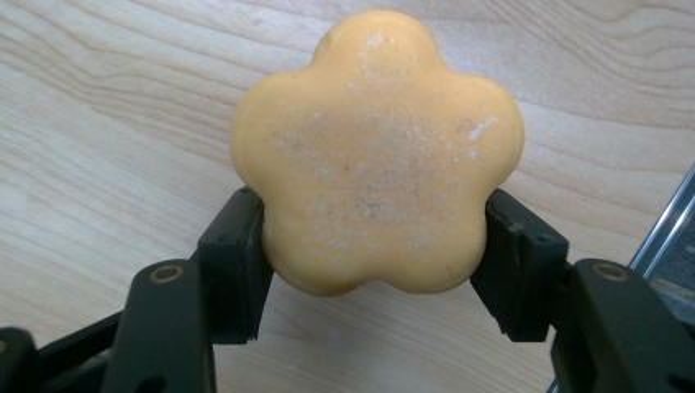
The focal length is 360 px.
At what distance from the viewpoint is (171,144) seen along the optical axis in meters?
0.127

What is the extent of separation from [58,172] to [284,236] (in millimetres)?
106

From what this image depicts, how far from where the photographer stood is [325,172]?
0.071m

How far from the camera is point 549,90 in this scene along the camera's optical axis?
126 mm

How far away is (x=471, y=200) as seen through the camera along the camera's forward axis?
2.92 inches

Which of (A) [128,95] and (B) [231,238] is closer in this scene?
(B) [231,238]

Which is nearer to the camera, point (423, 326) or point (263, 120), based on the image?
point (263, 120)

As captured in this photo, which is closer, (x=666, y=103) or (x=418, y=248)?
(x=418, y=248)

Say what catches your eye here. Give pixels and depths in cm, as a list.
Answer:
- flower-shaped orange soap [377,156]: 7.0 cm

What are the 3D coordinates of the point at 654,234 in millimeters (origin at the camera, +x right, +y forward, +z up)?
(119, 136, -15)

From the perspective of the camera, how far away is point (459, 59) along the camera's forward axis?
124 mm

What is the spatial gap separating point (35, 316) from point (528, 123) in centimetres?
20.1

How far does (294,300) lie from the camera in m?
0.139

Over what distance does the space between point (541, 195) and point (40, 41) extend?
0.183 m

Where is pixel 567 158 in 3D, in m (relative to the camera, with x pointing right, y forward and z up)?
(0.081, 0.130, 0.014)

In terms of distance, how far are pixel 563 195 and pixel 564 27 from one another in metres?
0.060

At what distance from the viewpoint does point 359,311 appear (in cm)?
14.1

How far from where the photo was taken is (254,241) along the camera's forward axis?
2.97 inches
